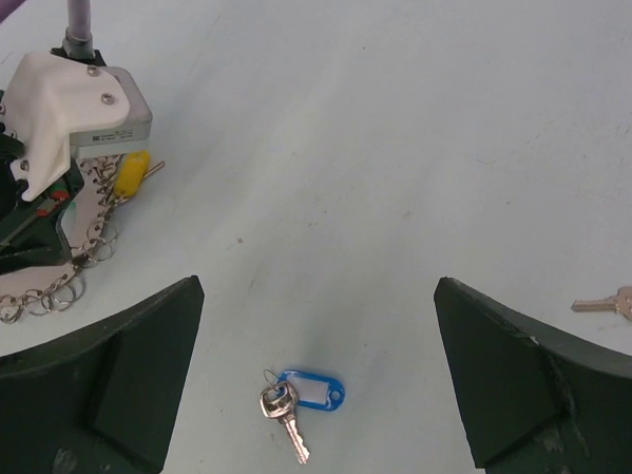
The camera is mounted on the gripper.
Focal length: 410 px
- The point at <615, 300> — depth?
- It's roughly 284 millimetres from the lens.
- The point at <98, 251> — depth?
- It's roughly 340 millimetres from the lens.
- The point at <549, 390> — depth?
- It's roughly 76 millimetres from the lens.
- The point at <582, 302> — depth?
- It's roughly 287 millimetres from the lens.
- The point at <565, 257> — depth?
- It's roughly 300 millimetres from the lens.
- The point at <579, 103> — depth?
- It's roughly 345 millimetres from the lens.
